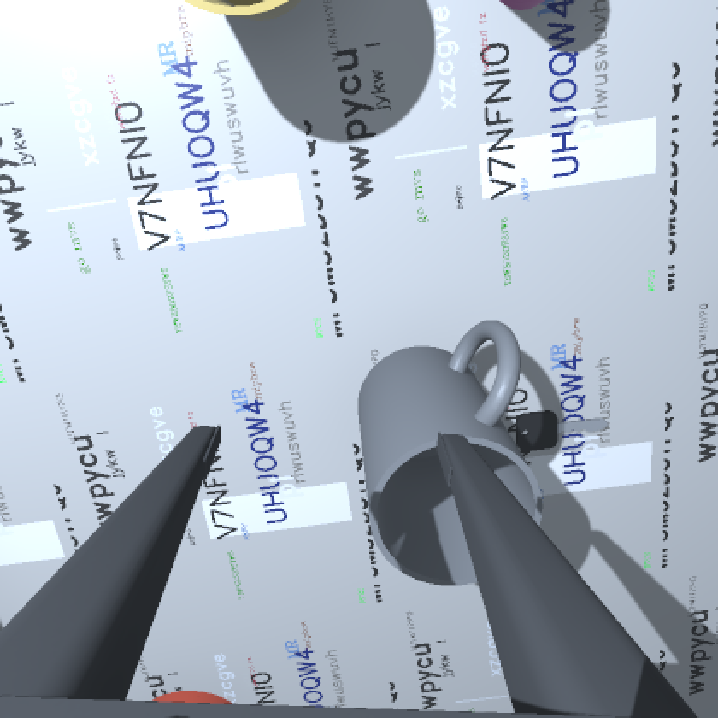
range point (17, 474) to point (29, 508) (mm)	25
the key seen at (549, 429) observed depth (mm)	384
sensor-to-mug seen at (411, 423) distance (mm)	280
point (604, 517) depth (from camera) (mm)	410
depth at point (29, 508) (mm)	391
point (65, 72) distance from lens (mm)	308
